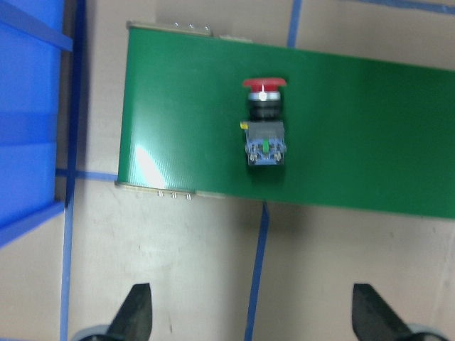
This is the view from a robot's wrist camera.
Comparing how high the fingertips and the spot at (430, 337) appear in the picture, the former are higher.
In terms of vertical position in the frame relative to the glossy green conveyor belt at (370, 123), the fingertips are further down.
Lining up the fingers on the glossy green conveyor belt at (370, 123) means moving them 5 in right and 3 in up.
